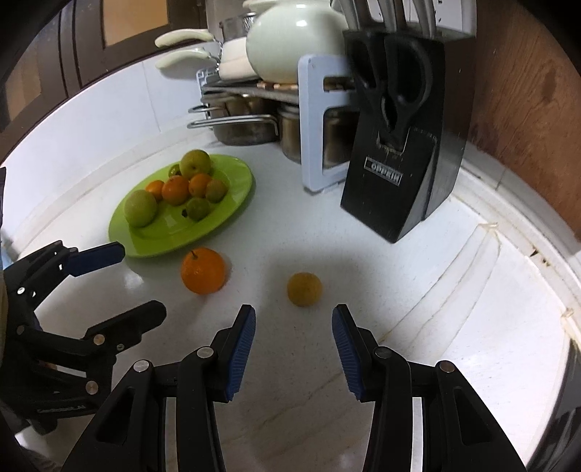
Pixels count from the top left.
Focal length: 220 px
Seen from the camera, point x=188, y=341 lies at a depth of 16.1cm.
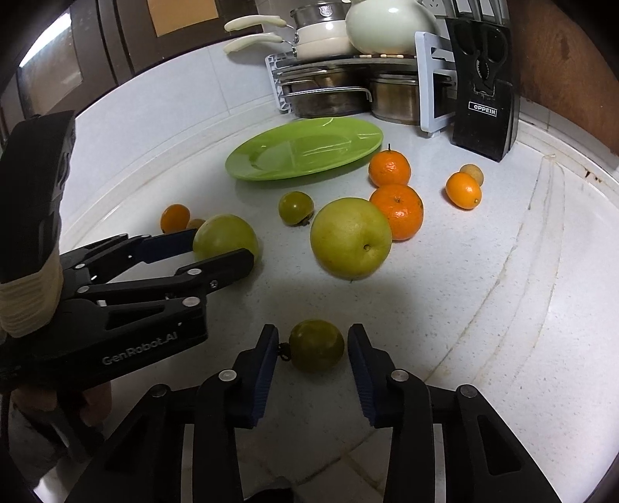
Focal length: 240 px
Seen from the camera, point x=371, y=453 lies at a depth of 8.6cm.
